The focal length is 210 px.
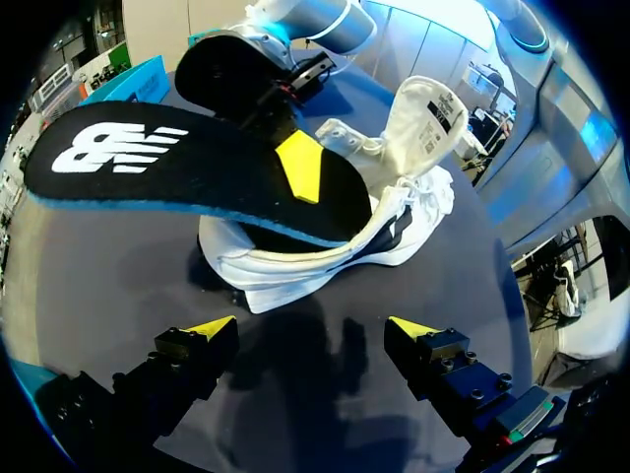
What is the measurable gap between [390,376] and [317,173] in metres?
0.20

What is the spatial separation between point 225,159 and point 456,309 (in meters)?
0.28

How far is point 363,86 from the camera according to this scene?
445 mm

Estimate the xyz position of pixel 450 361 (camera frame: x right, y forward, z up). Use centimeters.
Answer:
(5.0, 5.5, -4.4)

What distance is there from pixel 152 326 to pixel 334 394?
7.84 inches

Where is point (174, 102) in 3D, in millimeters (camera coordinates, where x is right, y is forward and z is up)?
(-349, 348, 348)

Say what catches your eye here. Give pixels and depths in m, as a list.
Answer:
- insole (178, 168): 0.059 m
- shoe (325, 256): 0.124 m

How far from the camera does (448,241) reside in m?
0.24

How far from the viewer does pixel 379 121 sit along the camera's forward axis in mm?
355

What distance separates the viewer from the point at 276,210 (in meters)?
0.09

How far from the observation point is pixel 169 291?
18.0 cm

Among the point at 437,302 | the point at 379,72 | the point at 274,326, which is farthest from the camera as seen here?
the point at 379,72

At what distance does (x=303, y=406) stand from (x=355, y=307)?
0.367 ft

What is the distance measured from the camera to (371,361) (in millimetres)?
174

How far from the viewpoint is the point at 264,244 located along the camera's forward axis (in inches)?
4.88

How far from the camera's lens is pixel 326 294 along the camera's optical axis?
200 millimetres

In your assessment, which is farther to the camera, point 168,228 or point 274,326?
point 168,228

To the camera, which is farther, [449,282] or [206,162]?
[449,282]
